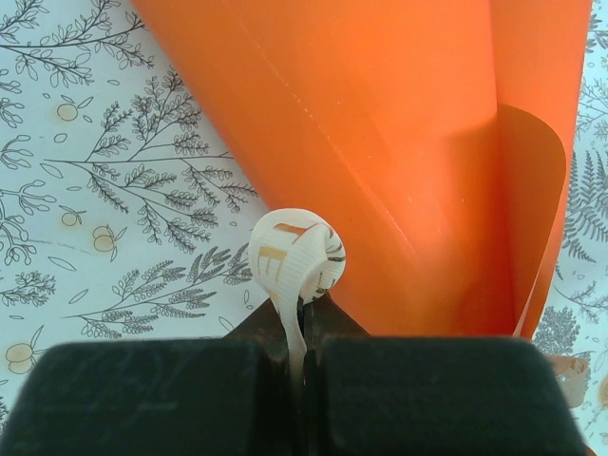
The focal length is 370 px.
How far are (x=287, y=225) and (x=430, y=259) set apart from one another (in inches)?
4.73

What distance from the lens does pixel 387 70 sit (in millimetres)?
173

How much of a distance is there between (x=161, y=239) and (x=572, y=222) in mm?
328

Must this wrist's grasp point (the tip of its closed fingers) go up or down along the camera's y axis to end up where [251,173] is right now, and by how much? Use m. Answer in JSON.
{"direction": "up", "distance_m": 0.049}

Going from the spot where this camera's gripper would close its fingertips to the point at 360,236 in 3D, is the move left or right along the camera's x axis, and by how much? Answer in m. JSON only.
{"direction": "right", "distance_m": 0.030}

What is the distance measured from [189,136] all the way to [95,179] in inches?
2.14

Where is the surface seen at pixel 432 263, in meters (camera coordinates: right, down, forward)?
(0.072, 0.019, 0.201)

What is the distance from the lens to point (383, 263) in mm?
198

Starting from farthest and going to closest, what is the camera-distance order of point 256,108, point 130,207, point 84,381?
point 130,207
point 256,108
point 84,381

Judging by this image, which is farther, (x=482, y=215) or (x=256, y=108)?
(x=482, y=215)

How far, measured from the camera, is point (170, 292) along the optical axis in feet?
0.68

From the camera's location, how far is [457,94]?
0.19 metres

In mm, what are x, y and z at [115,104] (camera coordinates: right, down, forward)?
(-99, -66, 197)

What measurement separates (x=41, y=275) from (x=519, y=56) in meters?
0.27

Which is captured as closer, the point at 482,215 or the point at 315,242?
the point at 315,242

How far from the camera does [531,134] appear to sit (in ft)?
0.61

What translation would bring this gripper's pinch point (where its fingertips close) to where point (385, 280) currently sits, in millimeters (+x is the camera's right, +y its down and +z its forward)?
(45, 9, 52)

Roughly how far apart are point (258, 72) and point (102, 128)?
9.1cm

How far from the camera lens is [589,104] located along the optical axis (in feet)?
1.05

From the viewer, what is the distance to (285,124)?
17.7 cm

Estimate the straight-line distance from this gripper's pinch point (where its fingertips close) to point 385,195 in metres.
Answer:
0.07

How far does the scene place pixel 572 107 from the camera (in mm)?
182

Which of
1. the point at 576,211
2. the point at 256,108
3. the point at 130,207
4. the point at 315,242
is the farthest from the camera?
the point at 576,211

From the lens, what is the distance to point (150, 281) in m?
0.20

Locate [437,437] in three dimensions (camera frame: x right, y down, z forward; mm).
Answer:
(11, 16, 28)

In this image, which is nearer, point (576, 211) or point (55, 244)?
point (55, 244)

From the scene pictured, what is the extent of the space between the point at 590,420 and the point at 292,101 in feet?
1.22
